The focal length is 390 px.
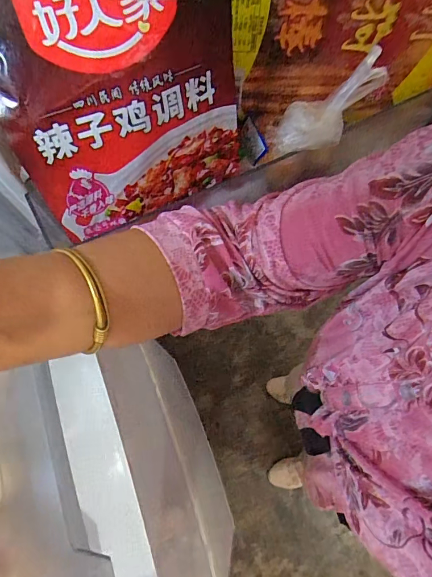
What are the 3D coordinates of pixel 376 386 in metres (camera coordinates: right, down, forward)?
(0.120, 0.073, 0.291)

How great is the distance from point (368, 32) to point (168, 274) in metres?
0.243

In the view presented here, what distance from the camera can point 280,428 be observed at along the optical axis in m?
1.275

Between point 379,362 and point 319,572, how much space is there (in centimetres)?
114.7

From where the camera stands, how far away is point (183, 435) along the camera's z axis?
1277 millimetres

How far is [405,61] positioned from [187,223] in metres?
0.250

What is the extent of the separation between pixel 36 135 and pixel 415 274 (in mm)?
256

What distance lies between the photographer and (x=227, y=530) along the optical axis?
1.194 metres

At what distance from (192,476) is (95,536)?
3.133ft

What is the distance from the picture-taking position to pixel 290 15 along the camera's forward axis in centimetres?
28.4

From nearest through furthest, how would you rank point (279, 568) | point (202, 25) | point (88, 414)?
point (202, 25) < point (88, 414) < point (279, 568)

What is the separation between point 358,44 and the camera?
0.304 m

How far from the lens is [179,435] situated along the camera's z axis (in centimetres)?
127.4

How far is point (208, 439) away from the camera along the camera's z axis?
1283 mm

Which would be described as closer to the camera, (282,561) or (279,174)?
(279,174)

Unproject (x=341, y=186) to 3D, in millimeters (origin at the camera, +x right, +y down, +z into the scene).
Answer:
(81, -65, 249)

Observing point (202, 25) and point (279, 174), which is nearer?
point (202, 25)

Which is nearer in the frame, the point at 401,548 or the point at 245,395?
the point at 401,548

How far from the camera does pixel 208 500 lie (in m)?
1.218

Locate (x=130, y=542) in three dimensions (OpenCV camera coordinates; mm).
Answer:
(-80, 236, 363)

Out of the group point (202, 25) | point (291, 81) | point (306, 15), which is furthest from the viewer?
point (291, 81)

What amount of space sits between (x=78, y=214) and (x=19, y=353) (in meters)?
0.145

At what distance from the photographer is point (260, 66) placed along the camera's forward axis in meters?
0.322
